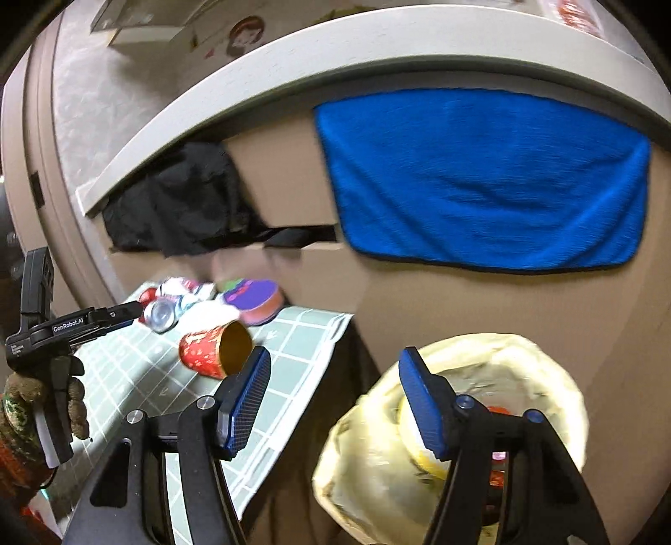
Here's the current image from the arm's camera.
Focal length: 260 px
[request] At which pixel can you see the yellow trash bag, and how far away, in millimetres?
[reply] 482,348, 235 mm
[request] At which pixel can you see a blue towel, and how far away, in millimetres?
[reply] 482,180, 182 mm
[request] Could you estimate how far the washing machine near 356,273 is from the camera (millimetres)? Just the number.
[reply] no washing machine in view
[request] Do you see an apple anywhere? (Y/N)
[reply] N
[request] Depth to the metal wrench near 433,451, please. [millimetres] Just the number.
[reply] not in this picture
